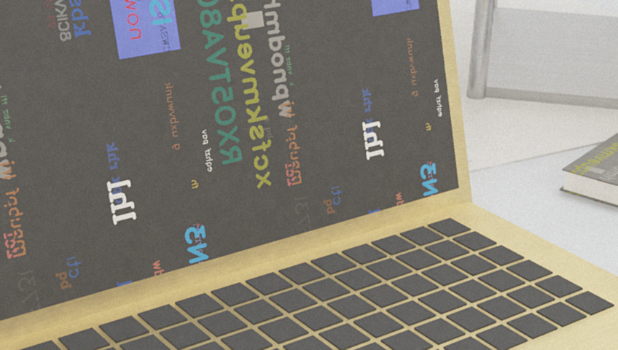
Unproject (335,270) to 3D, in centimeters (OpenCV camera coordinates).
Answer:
(1.3, 4.5, 56.7)

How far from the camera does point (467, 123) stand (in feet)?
2.603

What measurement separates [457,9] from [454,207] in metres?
0.456

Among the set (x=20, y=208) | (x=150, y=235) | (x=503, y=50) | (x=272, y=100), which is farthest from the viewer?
(x=503, y=50)

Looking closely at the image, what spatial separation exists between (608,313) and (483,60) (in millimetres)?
322

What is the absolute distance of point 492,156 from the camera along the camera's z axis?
29.16 inches

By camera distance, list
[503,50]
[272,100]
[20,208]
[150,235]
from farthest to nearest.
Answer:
[503,50]
[272,100]
[150,235]
[20,208]

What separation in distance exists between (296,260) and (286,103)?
0.077 metres

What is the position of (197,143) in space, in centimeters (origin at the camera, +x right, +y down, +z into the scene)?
(-5.2, -1.5, 54.7)

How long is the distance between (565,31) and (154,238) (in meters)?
0.545

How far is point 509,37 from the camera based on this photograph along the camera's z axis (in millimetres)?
958

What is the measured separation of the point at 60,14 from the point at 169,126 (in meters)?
0.071

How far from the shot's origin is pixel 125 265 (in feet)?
1.738

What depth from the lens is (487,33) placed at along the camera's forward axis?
0.820 metres

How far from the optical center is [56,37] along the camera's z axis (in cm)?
50.4

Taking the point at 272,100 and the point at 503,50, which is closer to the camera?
the point at 272,100

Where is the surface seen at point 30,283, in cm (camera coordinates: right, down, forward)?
(-11.8, 4.6, 50.4)

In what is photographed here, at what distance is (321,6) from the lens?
58.4 cm

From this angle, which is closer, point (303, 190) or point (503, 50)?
point (303, 190)

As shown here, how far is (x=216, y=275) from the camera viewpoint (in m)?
0.558

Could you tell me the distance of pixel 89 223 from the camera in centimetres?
51.8

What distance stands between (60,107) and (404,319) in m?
0.176
